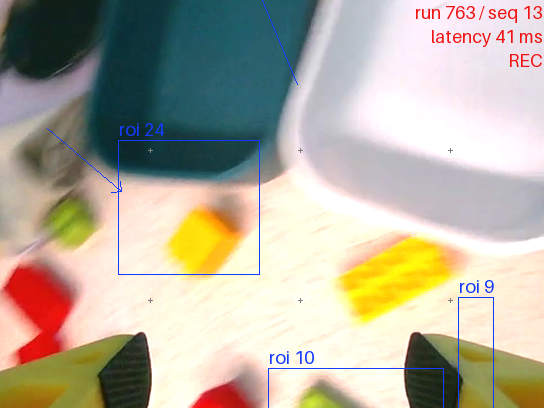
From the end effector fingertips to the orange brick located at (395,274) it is 18.3 centimetres.
